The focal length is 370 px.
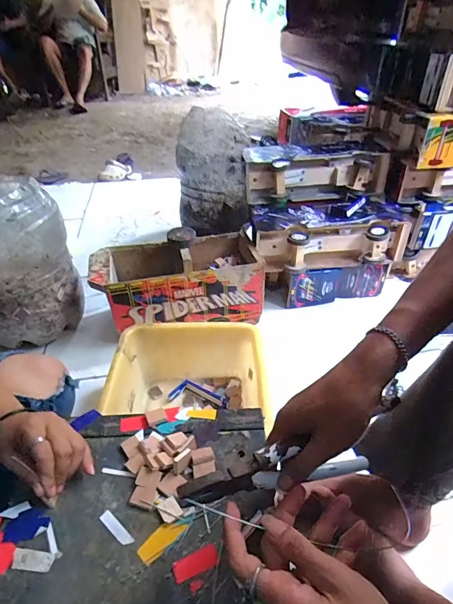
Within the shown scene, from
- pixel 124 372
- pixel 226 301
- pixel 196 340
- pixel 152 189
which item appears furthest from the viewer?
pixel 152 189

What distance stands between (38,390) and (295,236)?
0.609m

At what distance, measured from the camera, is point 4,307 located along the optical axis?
762 millimetres

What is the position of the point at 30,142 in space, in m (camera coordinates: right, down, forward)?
(-1.219, -0.986, 2.408)

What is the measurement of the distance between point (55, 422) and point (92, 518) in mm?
107

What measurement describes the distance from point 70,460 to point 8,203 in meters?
0.517

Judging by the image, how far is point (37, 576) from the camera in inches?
12.89

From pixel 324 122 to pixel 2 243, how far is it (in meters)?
1.051

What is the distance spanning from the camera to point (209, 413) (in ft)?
1.546

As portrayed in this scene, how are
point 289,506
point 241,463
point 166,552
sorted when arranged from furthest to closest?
1. point 241,463
2. point 166,552
3. point 289,506

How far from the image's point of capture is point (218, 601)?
0.312m

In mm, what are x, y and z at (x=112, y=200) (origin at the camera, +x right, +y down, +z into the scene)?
(-445, -393, 1493)

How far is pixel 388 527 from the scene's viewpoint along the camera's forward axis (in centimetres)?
49.4

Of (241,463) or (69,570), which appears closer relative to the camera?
(69,570)

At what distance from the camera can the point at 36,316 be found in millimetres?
790

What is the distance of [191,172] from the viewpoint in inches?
42.08

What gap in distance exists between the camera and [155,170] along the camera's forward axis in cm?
201.1

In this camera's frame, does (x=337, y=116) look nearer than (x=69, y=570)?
No

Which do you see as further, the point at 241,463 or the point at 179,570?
the point at 241,463

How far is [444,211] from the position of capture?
0.947 meters

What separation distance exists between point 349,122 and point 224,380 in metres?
1.000

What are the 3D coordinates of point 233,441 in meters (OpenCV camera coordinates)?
(0.009, 0.168, 0.438)

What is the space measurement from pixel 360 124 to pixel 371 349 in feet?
3.794
